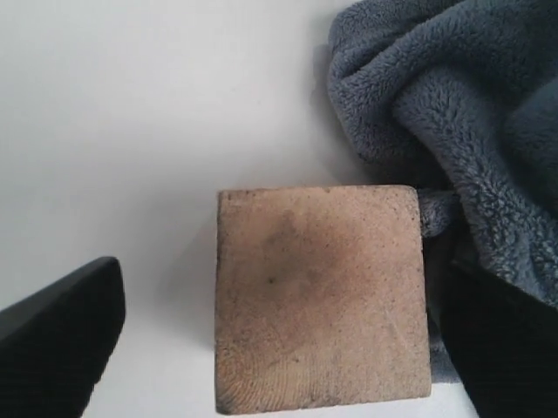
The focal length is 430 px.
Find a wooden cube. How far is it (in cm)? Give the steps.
Location: (320, 311)
Edges: (216, 303), (423, 291)
Size in pixels = √((423 − 216)² + (303 − 291)²) = 207 px
Physical size ≈ 7.6 cm
Distance = focal length × physical size / size in pixels = 430 × 7.6 / 207 = 15.8 cm
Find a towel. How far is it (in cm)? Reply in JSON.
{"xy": [442, 86], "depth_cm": 20.3}
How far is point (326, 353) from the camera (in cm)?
15.3
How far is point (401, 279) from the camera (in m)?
0.16
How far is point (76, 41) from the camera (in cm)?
23.4
